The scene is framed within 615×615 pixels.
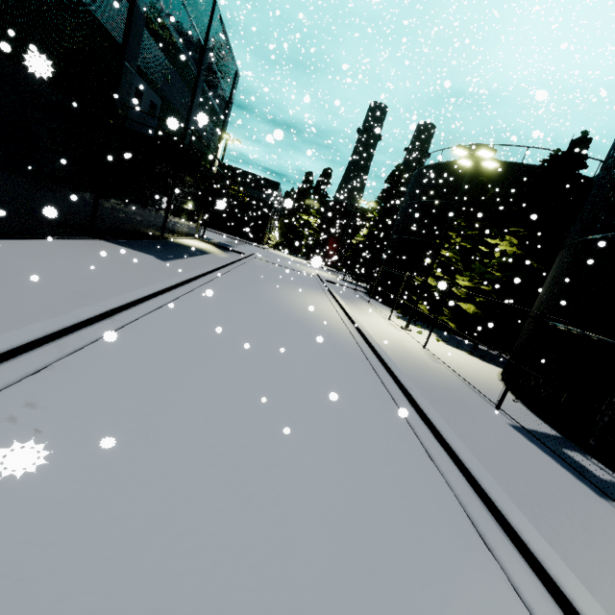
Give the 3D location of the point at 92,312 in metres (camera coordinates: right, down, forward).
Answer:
(-4.37, 0.11, 6.26)

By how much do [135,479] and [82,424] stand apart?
1118mm

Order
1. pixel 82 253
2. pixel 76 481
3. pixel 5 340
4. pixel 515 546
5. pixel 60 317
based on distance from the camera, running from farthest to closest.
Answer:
pixel 82 253 > pixel 60 317 > pixel 5 340 > pixel 515 546 > pixel 76 481

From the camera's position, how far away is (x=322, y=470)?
173 inches

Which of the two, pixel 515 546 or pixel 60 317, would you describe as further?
pixel 60 317

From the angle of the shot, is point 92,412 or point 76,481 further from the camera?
point 92,412

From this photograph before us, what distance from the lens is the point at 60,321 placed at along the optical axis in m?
5.46

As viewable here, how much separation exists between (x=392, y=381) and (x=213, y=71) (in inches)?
1006

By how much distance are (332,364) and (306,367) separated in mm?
1154

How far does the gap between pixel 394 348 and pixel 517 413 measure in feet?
15.8

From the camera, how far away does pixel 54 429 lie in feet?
11.8

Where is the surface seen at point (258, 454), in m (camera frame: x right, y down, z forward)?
(-0.69, 2.05, 4.29)

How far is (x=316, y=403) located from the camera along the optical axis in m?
6.25

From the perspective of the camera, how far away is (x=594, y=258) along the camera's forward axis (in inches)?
390

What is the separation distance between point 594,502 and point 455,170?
2296cm

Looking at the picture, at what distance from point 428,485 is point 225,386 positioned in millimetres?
3778

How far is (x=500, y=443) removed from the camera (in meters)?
7.16

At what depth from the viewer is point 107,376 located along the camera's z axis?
489cm

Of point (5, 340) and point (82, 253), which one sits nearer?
point (5, 340)

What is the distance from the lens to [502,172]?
20.9 m

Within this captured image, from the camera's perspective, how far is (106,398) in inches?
173

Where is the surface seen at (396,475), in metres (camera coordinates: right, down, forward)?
(1.40, 2.63, 4.83)

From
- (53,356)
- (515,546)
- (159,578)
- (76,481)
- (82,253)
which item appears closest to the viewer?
(159,578)
